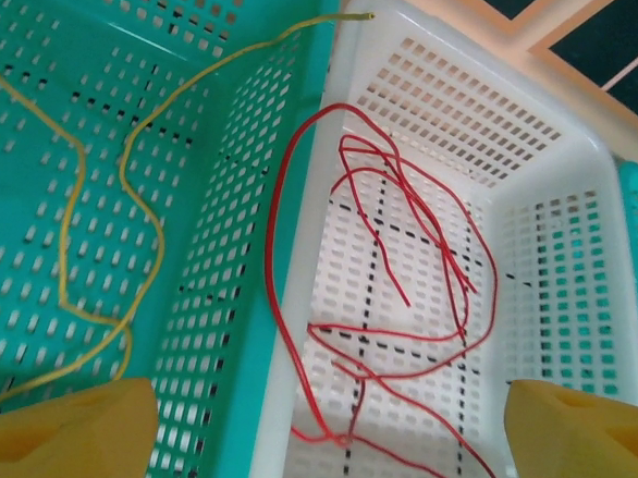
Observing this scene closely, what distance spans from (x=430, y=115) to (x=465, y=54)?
0.056m

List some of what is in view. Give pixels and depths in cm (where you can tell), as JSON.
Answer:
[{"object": "yellow cable", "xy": [145, 208]}, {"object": "teal basket", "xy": [43, 45], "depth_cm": 27.0}, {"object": "white basket", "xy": [543, 230], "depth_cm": 37.2}]

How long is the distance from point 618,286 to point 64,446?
35.9cm

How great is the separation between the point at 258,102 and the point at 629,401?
30.9 centimetres

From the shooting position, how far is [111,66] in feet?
0.937

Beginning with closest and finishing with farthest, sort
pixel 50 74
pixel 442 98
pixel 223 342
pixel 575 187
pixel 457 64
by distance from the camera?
pixel 223 342 < pixel 50 74 < pixel 457 64 < pixel 442 98 < pixel 575 187

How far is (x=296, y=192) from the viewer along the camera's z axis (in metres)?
0.201

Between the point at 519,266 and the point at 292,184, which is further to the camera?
the point at 519,266

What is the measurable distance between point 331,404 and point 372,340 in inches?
2.21

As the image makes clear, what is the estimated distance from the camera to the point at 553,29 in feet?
1.091

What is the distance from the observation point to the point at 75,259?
9.51 inches

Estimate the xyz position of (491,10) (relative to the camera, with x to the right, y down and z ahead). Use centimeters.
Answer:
(13.2, -17.5, 32.6)

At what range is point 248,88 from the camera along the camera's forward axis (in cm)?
28.8

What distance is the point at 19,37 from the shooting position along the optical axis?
263 mm

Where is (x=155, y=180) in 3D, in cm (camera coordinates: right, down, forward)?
(-10.5, -3.8, 27.7)

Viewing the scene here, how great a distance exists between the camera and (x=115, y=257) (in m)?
0.254

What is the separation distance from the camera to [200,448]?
6.63 inches

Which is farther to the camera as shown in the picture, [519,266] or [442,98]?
[519,266]
